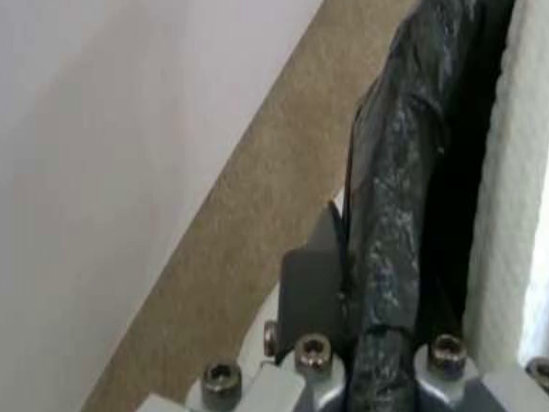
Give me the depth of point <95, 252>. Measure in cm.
39.8
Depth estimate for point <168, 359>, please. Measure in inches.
19.4
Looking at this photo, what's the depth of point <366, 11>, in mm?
764
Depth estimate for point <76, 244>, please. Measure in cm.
36.6
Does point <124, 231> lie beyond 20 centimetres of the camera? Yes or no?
yes
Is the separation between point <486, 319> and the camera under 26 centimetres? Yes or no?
yes
